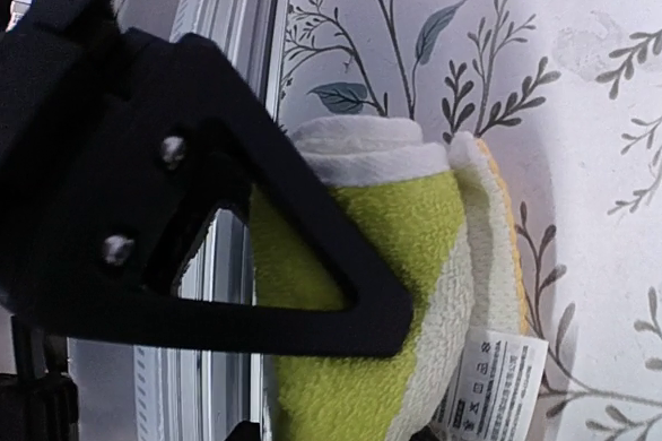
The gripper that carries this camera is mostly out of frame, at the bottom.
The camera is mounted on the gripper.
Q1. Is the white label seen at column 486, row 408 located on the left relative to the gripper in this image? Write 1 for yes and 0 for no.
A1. 0

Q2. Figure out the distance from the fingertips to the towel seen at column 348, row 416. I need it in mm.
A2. Approximately 15 millimetres.

